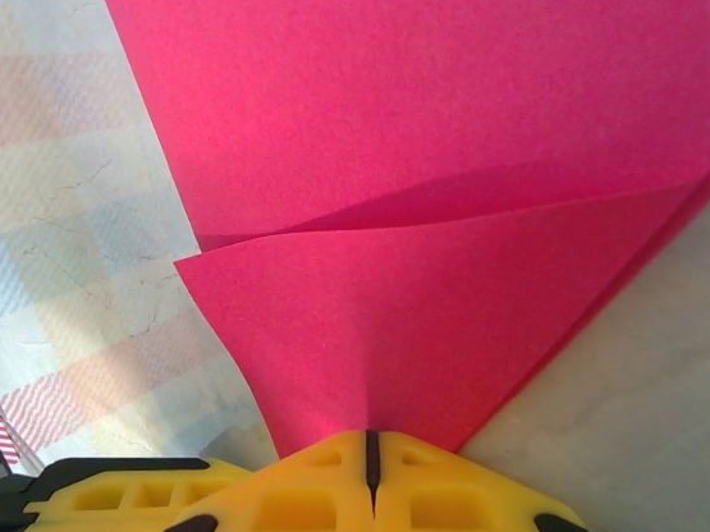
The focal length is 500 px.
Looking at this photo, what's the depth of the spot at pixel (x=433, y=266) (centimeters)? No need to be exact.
roughly 7 centimeters
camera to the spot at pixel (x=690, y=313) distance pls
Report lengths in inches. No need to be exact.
roughly 2 inches
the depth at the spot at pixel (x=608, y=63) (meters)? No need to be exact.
roughly 0.05 meters
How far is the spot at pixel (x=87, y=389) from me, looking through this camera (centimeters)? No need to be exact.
roughly 24 centimeters
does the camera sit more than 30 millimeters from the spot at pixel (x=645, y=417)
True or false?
true
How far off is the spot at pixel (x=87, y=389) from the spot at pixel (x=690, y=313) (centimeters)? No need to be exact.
roughly 25 centimeters
